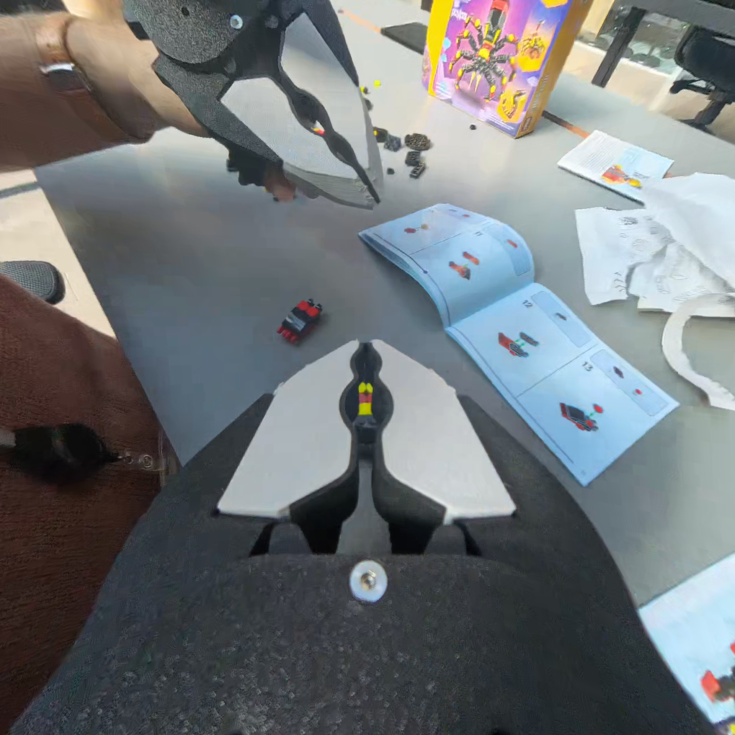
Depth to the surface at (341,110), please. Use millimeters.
approximately 168 millimeters
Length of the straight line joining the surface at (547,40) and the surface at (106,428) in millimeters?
approximately 532 millimeters
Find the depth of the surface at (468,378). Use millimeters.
approximately 220 millimeters
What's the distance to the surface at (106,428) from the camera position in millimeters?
approximately 189 millimeters
